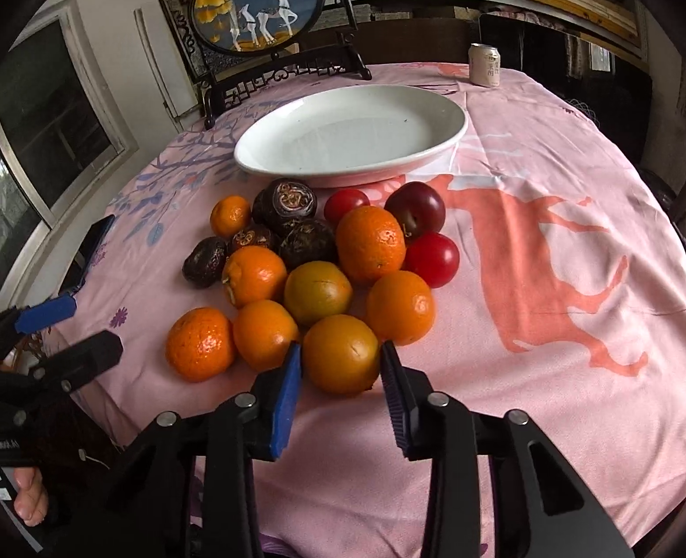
[INFO] depth order point x=128, y=178 vs point x=230, y=270 - farther: point x=128, y=178
[INFO] greater camera distance (point x=310, y=57, point x=535, y=163): point x=310, y=57
[INFO] deeper of point x=326, y=173 and point x=208, y=199: point x=208, y=199
[INFO] estimated depth of point x=502, y=422: 65 millimeters
